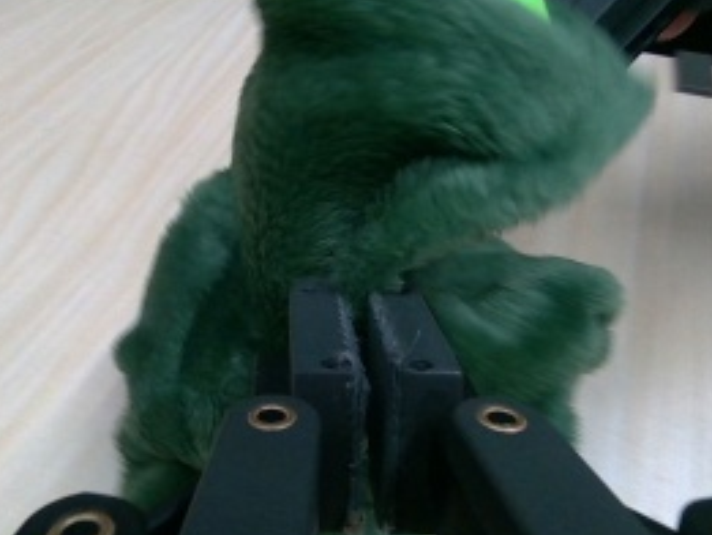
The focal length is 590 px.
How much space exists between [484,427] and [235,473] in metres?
0.030

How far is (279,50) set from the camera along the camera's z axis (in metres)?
0.106

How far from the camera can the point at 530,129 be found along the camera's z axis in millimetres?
99

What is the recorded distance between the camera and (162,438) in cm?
13.8

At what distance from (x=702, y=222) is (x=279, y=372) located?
0.247 meters

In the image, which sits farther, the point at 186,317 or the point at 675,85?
the point at 675,85

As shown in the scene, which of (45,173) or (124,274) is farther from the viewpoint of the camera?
(45,173)

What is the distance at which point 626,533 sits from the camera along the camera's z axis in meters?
0.056

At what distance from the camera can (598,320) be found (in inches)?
5.54

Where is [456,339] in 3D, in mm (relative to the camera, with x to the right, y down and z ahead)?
(20, 15, 124)

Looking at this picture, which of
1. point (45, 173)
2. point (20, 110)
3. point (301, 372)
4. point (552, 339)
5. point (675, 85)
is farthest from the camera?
point (675, 85)

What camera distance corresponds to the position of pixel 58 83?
1.057 ft

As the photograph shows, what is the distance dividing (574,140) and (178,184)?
0.669 ft

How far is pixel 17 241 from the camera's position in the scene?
0.237 m

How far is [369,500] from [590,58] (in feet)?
0.263

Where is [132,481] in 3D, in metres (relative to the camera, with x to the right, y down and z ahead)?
(-0.063, 0.060, 0.158)

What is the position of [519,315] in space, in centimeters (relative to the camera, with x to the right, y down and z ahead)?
(3.6, 1.1, 13.6)

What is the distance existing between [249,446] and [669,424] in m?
0.180

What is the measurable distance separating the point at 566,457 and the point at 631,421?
5.99 inches

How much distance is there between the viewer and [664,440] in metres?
0.197

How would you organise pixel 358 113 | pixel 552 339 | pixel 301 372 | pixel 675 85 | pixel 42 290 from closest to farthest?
1. pixel 301 372
2. pixel 358 113
3. pixel 552 339
4. pixel 42 290
5. pixel 675 85

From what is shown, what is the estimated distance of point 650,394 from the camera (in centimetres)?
20.8

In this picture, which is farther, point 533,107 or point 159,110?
point 159,110
